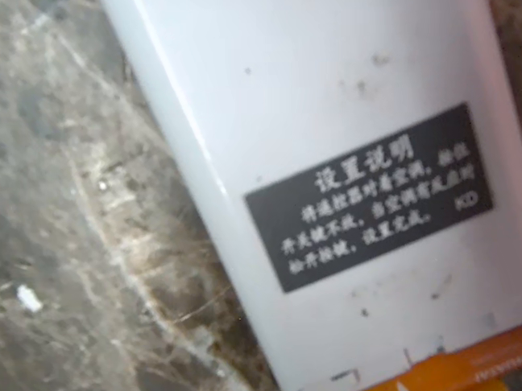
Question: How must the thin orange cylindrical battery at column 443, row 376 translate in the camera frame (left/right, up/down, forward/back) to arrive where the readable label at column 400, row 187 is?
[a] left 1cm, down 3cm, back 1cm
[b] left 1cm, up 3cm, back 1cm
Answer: b

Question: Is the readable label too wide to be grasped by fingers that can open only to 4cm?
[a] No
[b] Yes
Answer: a

